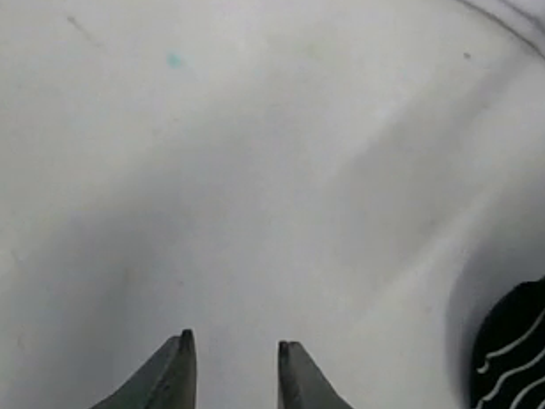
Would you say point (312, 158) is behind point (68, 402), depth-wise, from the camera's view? yes
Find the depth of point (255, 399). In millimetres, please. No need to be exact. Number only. 251
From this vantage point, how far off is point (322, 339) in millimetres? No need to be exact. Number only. 264
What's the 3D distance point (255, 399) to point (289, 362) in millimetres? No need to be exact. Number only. 131
